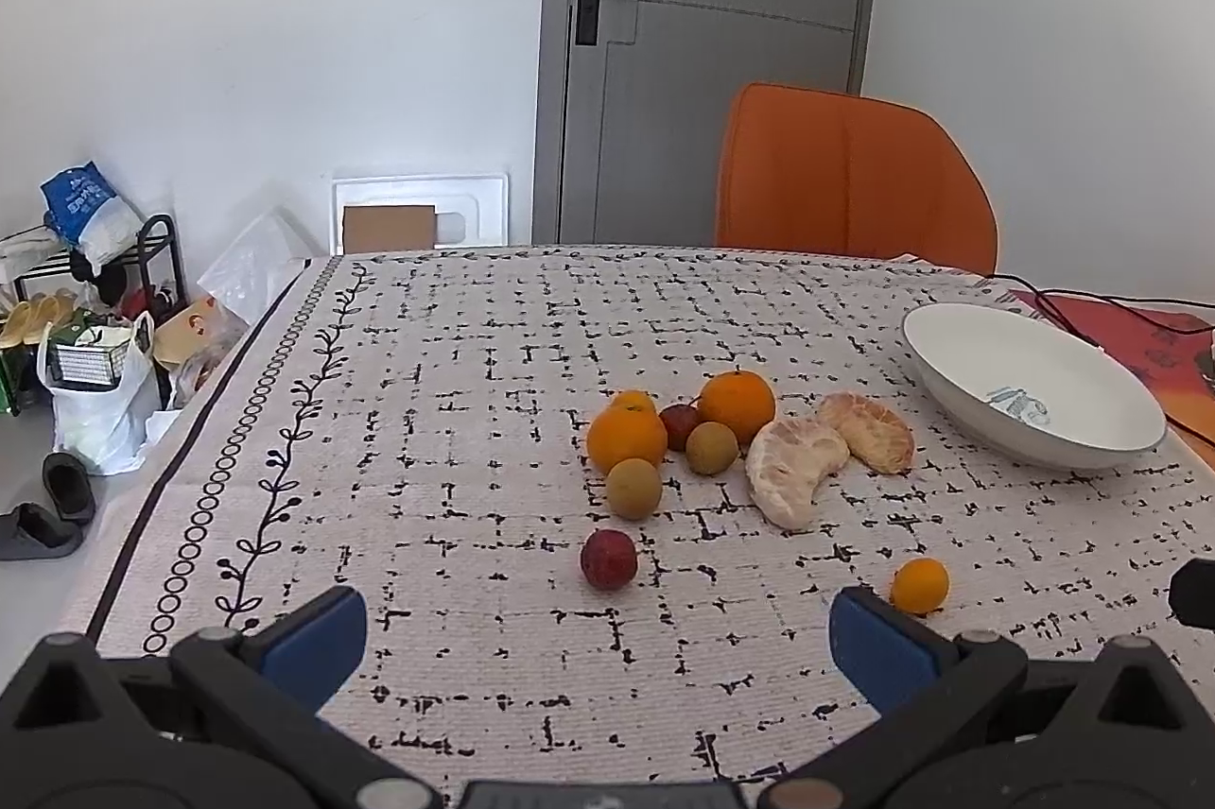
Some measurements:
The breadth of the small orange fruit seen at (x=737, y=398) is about 4 centimeters.
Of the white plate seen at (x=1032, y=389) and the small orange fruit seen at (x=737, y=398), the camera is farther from the white plate.
